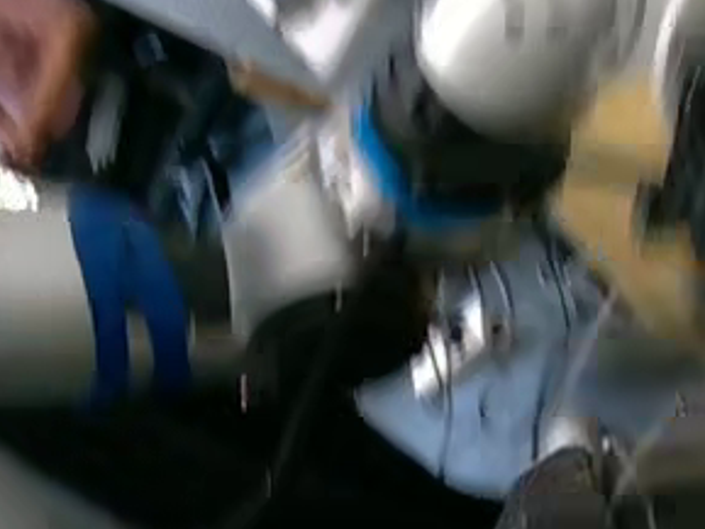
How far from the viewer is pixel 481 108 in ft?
0.861

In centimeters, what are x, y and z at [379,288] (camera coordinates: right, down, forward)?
(0.9, 0.8, 31.2)

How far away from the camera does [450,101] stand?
10.45 inches

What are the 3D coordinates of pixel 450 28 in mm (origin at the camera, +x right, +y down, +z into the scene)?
(27, -62, 258)

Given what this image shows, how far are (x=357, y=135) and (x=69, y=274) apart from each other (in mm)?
98

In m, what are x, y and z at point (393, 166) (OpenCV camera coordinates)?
(0.013, -0.028, 0.285)

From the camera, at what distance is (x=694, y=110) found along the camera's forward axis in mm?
149

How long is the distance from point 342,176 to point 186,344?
0.251 ft

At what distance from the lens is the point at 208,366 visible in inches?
13.11

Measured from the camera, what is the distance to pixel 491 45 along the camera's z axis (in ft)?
0.821

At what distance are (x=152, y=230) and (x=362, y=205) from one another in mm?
77

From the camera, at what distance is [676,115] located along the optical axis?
0.156 meters

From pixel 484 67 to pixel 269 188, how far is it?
0.113 m

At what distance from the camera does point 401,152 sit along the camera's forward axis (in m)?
0.281

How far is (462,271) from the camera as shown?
0.318 metres

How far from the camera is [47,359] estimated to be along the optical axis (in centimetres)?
31.1
